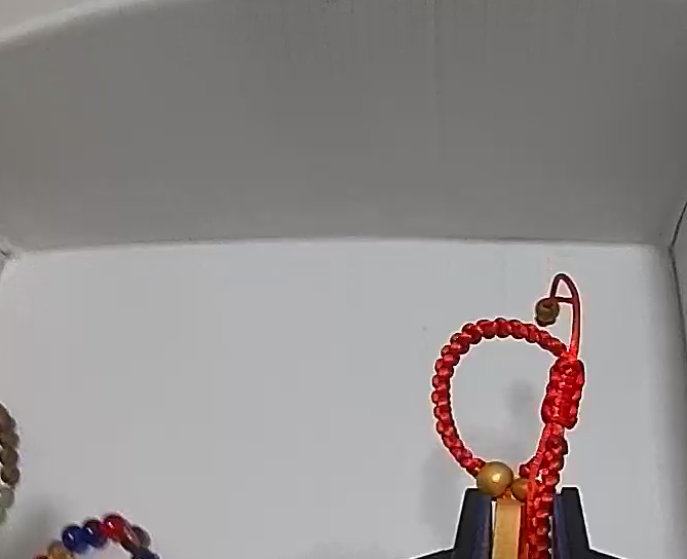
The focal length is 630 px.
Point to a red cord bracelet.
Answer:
(511, 406)

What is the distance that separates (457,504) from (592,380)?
6.4 cm

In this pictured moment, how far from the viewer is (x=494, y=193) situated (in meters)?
0.227

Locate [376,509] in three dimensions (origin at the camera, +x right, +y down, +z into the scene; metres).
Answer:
(0.008, 0.073, 0.193)

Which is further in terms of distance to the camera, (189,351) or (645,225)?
(189,351)

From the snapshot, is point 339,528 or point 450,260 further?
point 450,260

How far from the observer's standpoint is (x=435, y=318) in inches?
9.10

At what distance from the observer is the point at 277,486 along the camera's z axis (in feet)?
0.671

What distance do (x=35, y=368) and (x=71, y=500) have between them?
6.8cm

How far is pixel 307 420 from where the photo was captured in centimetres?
21.7

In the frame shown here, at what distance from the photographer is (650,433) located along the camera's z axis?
188mm

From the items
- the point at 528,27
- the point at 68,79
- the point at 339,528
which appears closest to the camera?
the point at 528,27

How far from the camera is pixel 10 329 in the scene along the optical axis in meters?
0.275

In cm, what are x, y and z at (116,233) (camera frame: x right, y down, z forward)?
(-10.6, -2.3, 28.0)

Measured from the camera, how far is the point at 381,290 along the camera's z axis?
24.3 centimetres

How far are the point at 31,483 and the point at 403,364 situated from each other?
6.25 inches

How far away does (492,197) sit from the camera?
0.229m

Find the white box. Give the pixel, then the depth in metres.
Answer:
(327, 77), 0.199 metres

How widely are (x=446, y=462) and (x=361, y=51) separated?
13.3cm
